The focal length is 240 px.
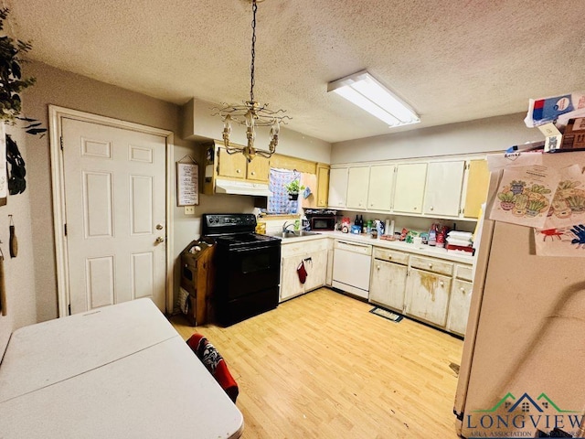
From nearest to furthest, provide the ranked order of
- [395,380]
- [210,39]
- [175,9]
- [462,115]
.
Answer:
[175,9], [210,39], [395,380], [462,115]

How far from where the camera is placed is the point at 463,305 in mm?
2535

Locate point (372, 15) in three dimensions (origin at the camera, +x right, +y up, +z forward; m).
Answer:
(0.42, 1.07, 1.24)

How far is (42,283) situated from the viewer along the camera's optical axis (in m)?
2.03

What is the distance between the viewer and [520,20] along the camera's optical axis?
1.22 metres

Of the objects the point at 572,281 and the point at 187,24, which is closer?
the point at 572,281

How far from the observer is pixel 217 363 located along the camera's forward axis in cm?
100

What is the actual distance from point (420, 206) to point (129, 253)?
350cm

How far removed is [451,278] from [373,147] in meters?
2.08

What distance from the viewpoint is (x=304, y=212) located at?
13.5 feet

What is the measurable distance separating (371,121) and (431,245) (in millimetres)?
1797

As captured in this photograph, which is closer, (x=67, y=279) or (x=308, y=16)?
(x=308, y=16)

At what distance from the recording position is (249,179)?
9.72 feet

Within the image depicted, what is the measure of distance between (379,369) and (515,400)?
116 cm

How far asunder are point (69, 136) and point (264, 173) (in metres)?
1.90

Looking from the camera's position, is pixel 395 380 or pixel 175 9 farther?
pixel 395 380

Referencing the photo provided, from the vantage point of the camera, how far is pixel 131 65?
1.84 metres

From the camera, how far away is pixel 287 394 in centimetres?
176

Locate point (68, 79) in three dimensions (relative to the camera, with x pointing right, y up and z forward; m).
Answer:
(-1.90, 1.19, 2.00)

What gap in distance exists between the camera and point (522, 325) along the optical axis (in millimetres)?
1015

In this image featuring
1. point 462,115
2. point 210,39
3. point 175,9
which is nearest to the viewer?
point 175,9

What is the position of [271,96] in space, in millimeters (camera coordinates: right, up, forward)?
(-202, 1210, 2326)

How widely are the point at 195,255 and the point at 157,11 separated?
80.4 inches
